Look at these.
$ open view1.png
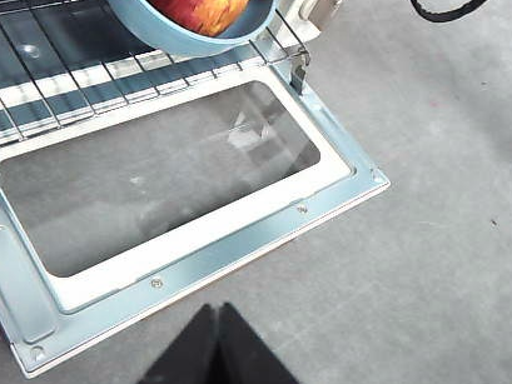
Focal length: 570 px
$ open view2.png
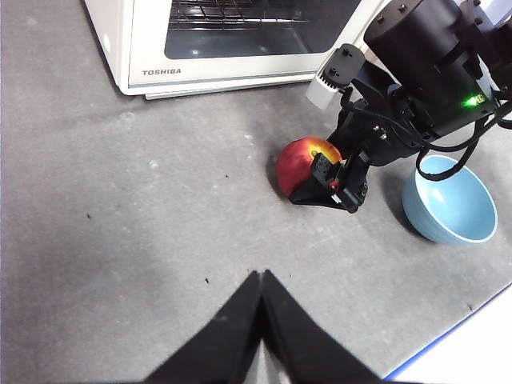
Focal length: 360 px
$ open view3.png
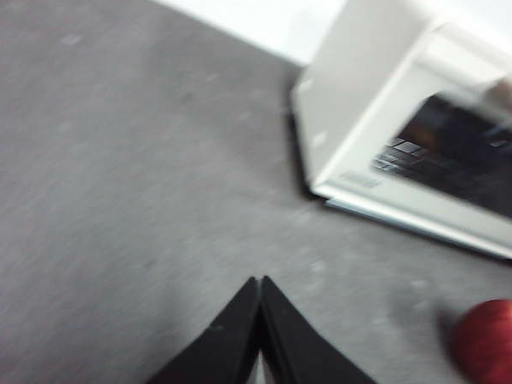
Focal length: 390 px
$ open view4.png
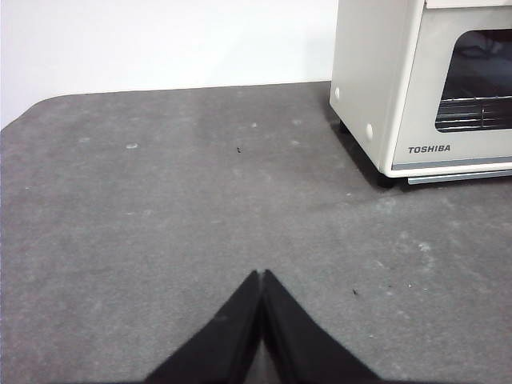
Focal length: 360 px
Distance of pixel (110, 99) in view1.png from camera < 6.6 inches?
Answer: No
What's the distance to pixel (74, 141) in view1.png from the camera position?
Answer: 16.4 inches
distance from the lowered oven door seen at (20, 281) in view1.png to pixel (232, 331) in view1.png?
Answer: 9.9 inches
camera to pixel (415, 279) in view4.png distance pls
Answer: 11.1 inches
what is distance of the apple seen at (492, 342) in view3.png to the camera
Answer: 12.4 inches
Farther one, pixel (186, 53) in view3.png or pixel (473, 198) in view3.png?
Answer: Pixel (186, 53) in view3.png
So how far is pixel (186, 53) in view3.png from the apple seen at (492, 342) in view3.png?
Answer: 20.2 inches
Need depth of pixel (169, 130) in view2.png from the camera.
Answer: 16.5 inches
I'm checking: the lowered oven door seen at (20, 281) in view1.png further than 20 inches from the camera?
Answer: No
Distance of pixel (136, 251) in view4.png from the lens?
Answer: 12.4 inches
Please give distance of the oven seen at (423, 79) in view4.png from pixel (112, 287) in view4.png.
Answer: 12.0 inches
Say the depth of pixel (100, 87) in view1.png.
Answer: 15.7 inches
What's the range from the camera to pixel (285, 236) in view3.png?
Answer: 14.4 inches
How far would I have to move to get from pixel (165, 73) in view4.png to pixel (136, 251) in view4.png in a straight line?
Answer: 18.7 inches
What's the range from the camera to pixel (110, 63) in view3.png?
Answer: 18.2 inches
